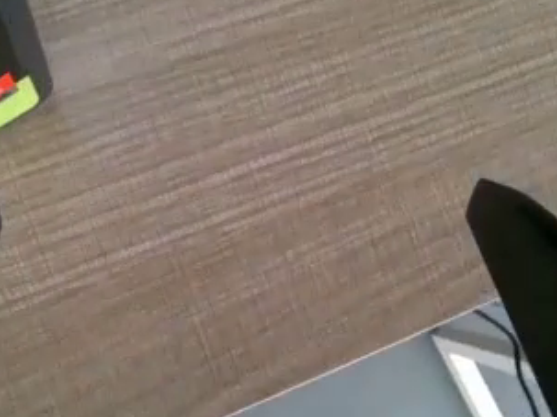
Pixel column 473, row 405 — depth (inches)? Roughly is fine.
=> 46 in
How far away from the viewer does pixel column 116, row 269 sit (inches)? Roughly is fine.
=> 8 in
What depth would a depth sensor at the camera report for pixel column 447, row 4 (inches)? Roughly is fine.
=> 9 in
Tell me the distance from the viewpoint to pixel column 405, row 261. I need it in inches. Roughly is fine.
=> 9 in
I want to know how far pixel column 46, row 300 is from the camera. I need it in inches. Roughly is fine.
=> 7 in
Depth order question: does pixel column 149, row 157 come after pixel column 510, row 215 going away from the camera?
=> yes
